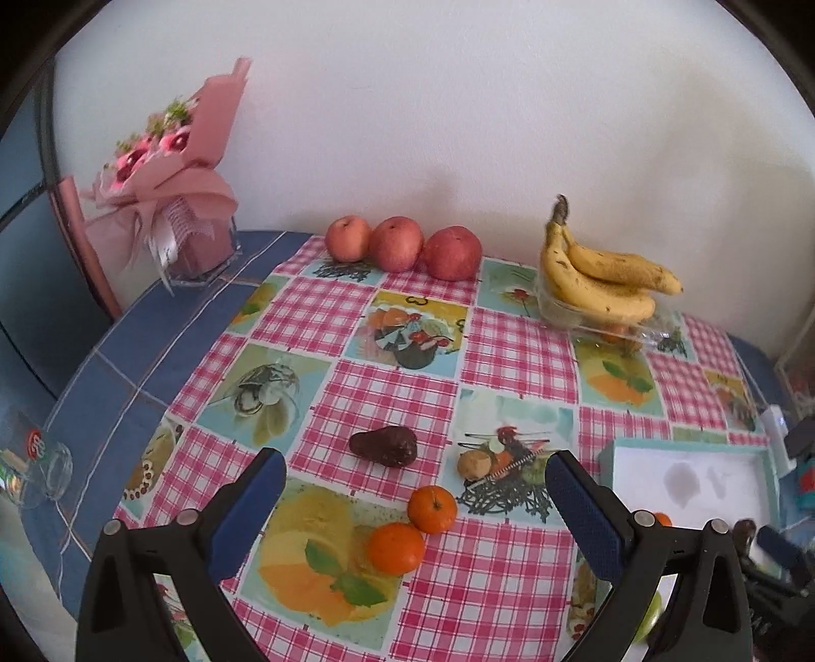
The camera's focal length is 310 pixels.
Horizontal direction for moving the pink bouquet to the dark avocado? (left/right)
a) left b) right
b
Relative position in the image: is the pink bouquet right or left of the small brown fruit at (473, 463)?
a) left b) right
a
Can you tell me if the dark avocado is narrow enough for a gripper that opens to 20mm?
a) Yes b) No
b
From what you can see on screen, is the small brown fruit at (473, 463) up or down from the pink bouquet?
a) up b) down
b
To get to the dark avocado, what vertical direction in the photo does the pink bouquet need to move in?
a) up b) down
b
